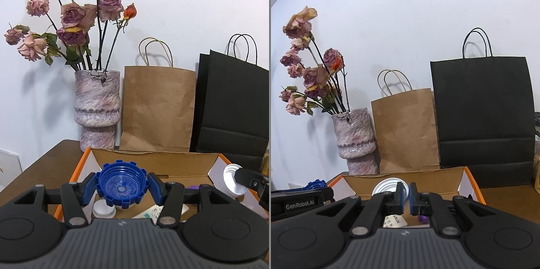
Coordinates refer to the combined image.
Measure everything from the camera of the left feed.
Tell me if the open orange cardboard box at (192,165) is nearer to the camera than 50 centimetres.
yep
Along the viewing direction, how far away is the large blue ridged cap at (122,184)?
14.7 centimetres
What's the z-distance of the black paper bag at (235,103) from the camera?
33.6 centimetres
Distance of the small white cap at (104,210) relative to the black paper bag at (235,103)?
39.2 centimetres
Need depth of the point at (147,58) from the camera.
42.5 centimetres
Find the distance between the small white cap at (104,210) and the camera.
23.4 centimetres
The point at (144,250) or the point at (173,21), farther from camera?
the point at (173,21)
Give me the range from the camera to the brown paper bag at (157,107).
41.4 centimetres
